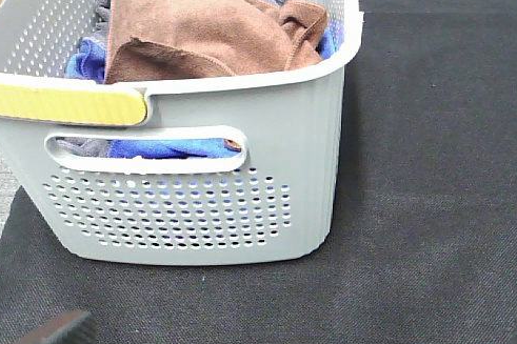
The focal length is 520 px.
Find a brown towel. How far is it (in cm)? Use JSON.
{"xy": [207, 32], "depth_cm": 48.5}
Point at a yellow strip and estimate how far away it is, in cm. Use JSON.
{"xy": [56, 101], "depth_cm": 28.4}
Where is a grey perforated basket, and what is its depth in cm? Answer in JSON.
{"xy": [201, 194], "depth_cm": 35.2}
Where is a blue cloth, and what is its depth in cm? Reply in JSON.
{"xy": [170, 149], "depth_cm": 38.5}
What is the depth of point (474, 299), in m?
0.41
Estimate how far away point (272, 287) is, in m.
0.42
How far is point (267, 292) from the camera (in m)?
0.41
